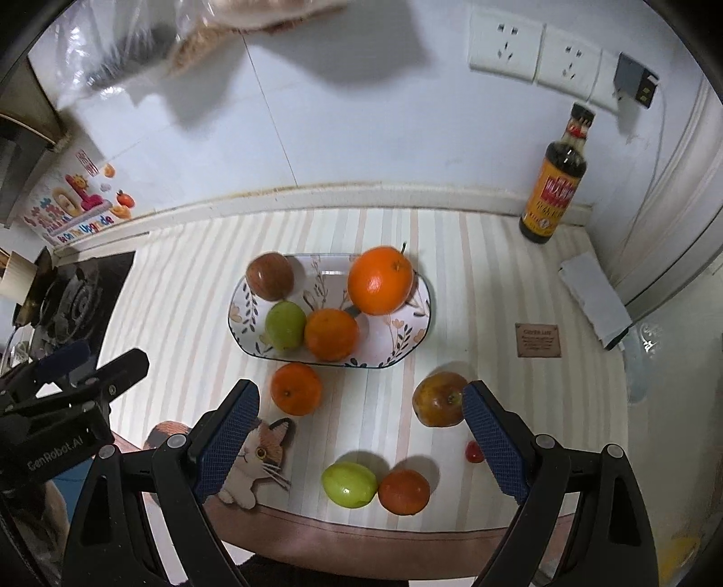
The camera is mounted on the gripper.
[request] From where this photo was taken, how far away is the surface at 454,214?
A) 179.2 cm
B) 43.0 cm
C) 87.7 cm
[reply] B
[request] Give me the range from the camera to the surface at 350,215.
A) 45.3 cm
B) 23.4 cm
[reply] A
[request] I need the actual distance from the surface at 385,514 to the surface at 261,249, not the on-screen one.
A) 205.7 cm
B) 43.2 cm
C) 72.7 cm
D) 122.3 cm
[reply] B
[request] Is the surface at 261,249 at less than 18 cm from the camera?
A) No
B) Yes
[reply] A
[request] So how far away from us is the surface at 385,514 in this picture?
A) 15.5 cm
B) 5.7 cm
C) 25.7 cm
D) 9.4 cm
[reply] C
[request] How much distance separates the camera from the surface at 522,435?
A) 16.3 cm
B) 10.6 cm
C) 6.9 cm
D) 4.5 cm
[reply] C
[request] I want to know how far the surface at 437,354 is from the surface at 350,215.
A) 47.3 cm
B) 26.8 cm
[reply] B
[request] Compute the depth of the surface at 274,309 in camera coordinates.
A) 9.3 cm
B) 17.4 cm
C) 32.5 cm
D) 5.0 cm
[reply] C
